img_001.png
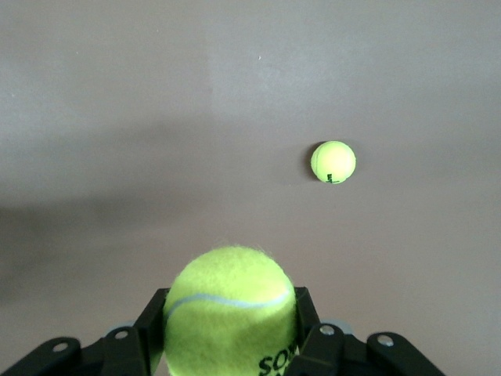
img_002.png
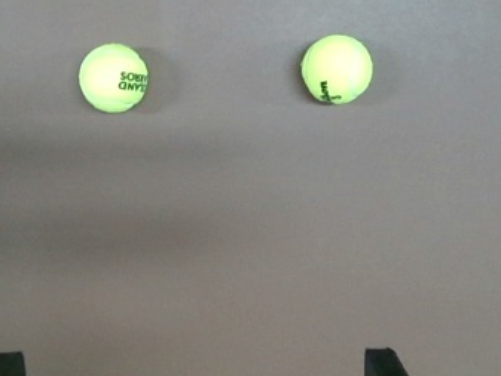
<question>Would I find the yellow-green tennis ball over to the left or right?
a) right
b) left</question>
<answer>b) left</answer>
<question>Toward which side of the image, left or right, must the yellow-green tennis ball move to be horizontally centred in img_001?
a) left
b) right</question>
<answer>a) left</answer>
